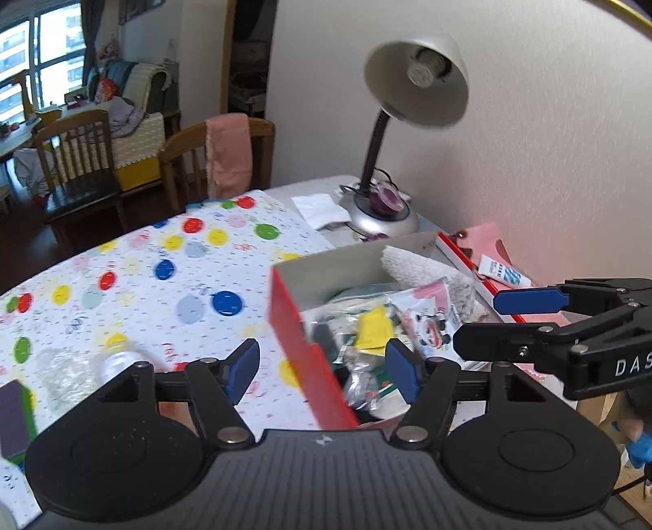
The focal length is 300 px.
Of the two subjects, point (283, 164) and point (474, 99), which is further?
point (283, 164)

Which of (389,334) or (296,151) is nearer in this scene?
(389,334)

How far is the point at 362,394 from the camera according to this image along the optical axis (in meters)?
0.309

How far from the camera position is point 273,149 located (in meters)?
1.107

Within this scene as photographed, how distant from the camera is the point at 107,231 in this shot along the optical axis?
1.434m

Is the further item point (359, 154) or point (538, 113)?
point (359, 154)

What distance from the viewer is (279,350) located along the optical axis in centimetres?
39.4

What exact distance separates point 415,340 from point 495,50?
59.7cm

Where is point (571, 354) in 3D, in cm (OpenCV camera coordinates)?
(9.9, 3.3, 8.9)

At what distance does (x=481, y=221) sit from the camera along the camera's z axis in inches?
25.38

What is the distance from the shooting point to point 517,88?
44.2cm

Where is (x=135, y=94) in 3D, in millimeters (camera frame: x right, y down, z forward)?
(-1245, -1168, 1487)

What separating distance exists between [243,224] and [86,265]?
0.322 m

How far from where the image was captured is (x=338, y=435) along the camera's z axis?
0.197 ft

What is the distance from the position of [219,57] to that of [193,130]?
1.198 m

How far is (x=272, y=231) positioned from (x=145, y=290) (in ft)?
0.845

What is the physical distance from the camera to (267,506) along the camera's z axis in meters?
0.039
